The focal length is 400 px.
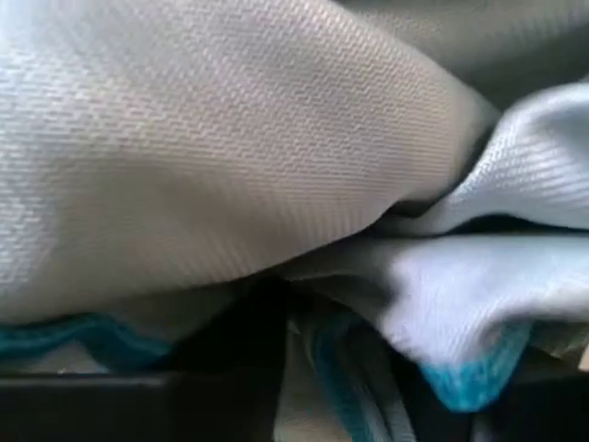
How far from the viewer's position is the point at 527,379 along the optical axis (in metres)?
0.05

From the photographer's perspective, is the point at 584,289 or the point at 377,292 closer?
the point at 584,289

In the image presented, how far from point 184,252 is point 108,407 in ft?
0.12

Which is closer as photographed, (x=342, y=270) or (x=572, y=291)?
(x=572, y=291)

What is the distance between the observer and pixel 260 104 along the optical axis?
0.06 metres

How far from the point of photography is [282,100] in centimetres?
6.2

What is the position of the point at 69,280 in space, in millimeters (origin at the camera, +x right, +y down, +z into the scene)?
(-35, 9, 62)

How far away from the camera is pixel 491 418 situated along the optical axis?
2.17 inches

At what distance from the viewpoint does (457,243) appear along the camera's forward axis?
7.8 cm

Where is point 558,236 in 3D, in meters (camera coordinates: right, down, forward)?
(0.049, 0.003, 0.072)

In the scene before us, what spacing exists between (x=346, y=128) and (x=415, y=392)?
5.5 cm

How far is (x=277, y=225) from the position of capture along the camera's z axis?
69mm

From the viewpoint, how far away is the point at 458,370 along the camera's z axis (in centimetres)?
6.3

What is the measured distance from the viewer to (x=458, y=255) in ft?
0.24

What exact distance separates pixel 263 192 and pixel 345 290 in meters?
0.04

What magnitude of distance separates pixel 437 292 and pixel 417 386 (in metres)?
0.02

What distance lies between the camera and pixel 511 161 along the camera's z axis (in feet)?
0.23

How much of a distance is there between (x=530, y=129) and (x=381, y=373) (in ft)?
0.19

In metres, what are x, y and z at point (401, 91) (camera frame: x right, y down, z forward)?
(0.018, -0.022, 0.066)

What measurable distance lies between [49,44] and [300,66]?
0.03 meters
